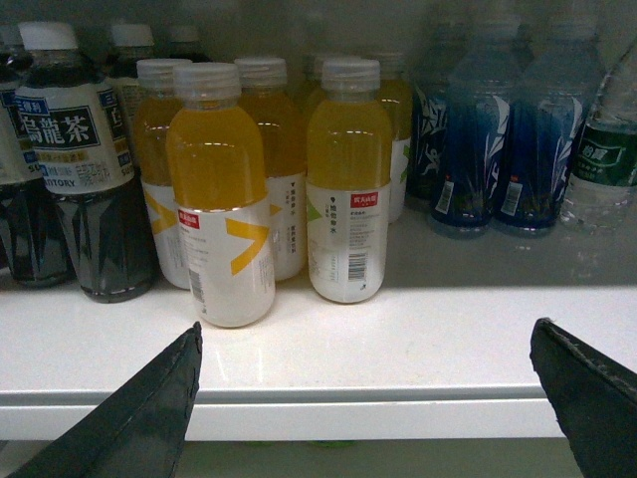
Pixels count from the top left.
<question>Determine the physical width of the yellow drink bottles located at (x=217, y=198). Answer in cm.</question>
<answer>6.0</answer>
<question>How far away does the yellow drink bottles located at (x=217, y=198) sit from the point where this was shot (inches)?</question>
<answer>10.1</answer>
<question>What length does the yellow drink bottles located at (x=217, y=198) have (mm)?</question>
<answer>185</answer>
